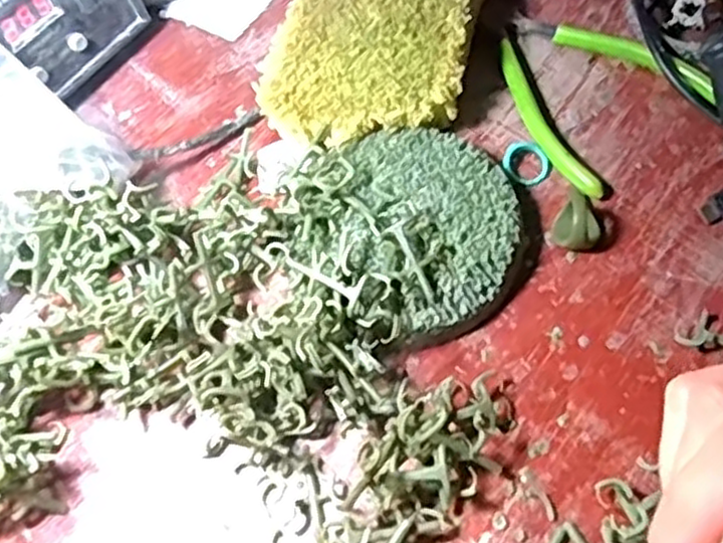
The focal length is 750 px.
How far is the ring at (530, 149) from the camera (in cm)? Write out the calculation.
Edge pixels: (510, 144), (542, 183)
Real size ≈ 2.5 cm
Size in pixels = √((542 − 510)² + (183 − 144)²) = 50 px
Distance from the camera = focal length × real size / size in pixels = 750 × 2.5 / 50 = 37.5 cm
